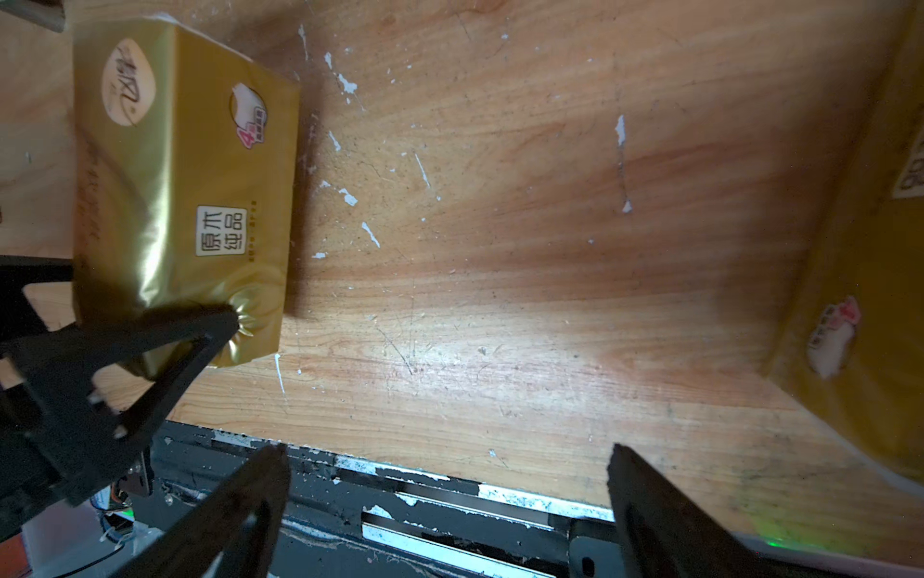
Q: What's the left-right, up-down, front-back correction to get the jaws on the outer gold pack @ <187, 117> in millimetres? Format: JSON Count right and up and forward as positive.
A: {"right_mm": -123, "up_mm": 85, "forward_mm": 100}
